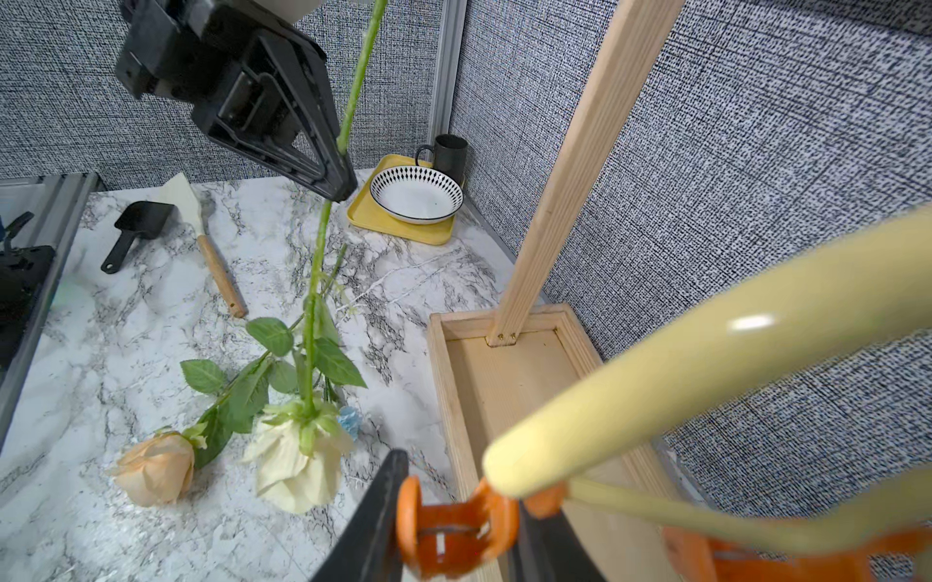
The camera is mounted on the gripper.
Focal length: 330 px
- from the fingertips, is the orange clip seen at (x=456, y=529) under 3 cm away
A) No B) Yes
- B
